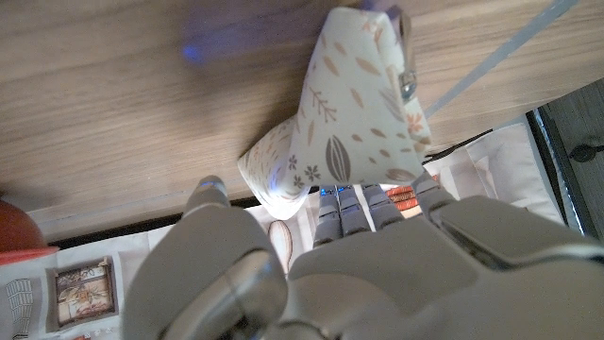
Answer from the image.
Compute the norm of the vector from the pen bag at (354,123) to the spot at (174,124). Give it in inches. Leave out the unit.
4.8
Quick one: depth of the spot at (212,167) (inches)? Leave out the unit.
9.6
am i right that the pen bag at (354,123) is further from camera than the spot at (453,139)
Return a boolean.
False
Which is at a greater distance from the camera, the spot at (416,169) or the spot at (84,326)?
spot at (84,326)
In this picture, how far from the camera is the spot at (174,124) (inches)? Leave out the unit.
5.5
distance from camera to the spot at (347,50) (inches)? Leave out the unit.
3.2
